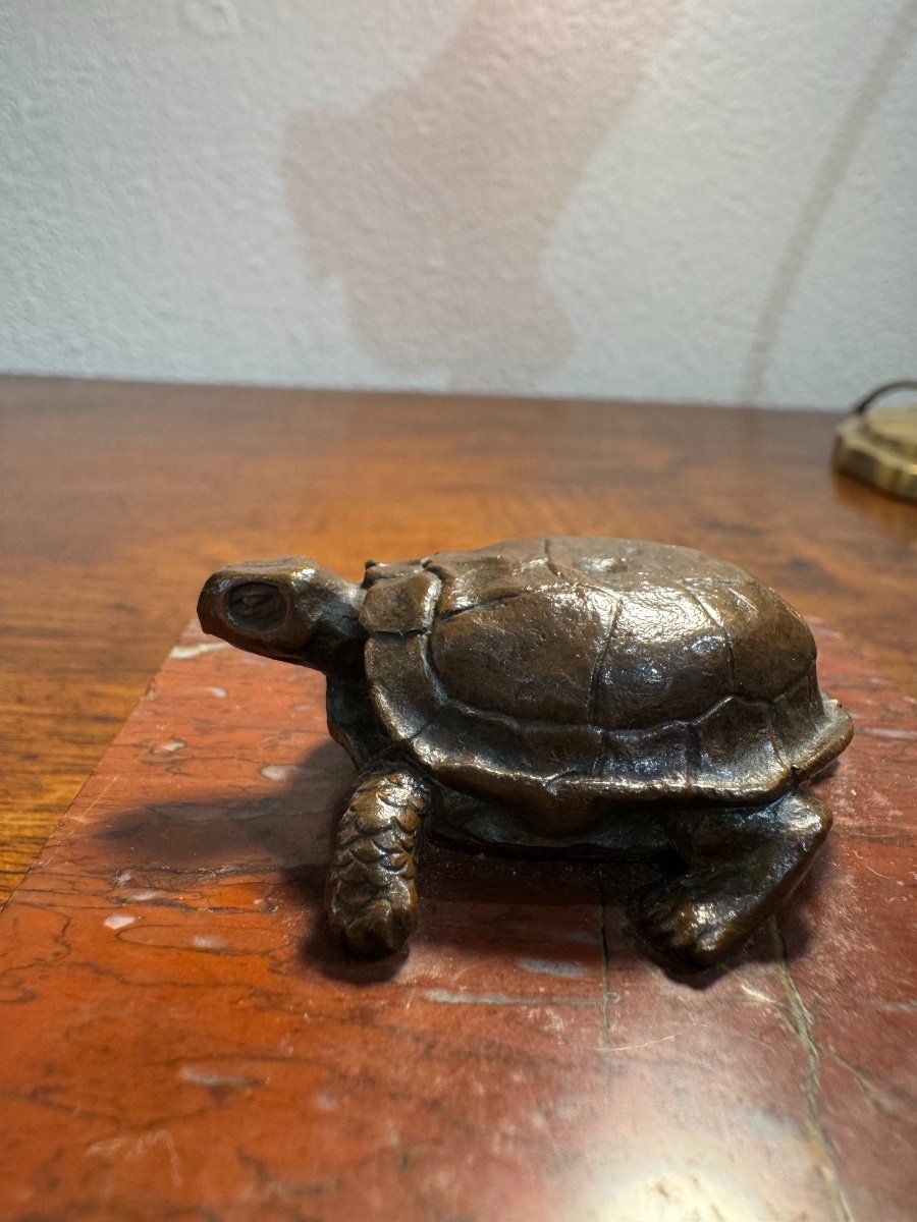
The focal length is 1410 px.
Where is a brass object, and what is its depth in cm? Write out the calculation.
Position in the image: (560, 722)
Opposite edges: (203, 624), (824, 806)
Size in pixels = sqrt((824 - 203)**2 + (806 - 624)**2) = 647 px
True size ~ 9.8 cm
Depth = focal length * true size / size in pixels = 1410 * 9.8 / 647 = 21.4 cm
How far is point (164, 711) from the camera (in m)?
0.258
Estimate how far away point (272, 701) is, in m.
0.265
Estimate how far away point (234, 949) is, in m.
0.201
